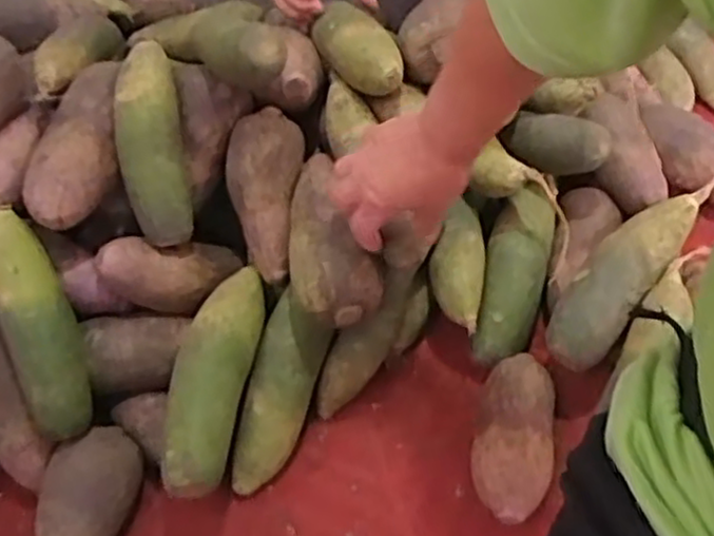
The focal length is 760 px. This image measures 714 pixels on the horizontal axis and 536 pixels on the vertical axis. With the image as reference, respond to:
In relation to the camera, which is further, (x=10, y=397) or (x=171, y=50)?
(x=171, y=50)

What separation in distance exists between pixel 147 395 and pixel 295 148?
26.2cm

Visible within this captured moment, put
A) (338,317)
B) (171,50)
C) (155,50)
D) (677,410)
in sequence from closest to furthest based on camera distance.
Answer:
(677,410), (338,317), (155,50), (171,50)

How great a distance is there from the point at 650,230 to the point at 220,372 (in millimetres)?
393

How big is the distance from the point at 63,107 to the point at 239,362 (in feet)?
0.911

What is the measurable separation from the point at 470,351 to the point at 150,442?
0.974ft

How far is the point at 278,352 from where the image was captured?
655 mm

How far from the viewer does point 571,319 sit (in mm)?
639

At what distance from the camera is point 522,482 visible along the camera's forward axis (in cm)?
60.8

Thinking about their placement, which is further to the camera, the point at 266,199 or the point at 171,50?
the point at 171,50

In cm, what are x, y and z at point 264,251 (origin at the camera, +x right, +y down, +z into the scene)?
(-8.4, -1.5, 69.6)

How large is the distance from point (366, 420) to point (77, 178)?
1.084ft

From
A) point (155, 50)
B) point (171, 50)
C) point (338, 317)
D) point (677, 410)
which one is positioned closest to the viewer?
point (677, 410)

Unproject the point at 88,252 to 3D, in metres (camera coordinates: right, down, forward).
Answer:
(-0.241, -0.014, 0.696)

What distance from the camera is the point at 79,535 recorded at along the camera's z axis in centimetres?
60.9

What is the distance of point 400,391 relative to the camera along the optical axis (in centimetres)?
71.5

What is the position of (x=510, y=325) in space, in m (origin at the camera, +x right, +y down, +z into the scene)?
(0.139, 0.052, 0.679)

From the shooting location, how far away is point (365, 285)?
61.8 cm

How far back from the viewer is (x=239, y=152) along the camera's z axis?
2.216 feet

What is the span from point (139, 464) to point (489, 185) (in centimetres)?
39.4

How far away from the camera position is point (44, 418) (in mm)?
623

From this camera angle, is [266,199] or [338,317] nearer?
[338,317]

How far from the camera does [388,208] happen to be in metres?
0.556
